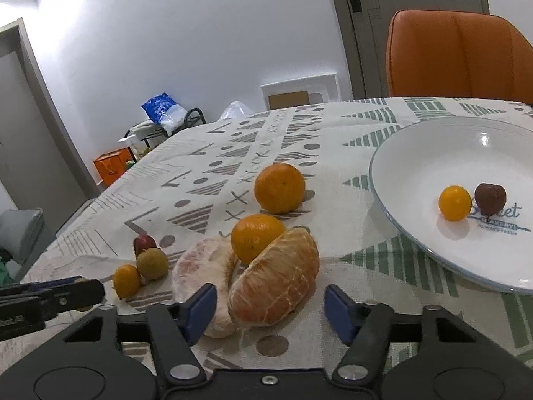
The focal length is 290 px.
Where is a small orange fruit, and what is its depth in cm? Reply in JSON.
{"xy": [279, 185], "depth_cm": 22.5}
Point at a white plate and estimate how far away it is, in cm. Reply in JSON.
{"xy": [434, 162], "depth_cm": 21.5}
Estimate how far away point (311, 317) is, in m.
0.157
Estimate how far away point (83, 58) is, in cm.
168.2
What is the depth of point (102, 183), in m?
2.455
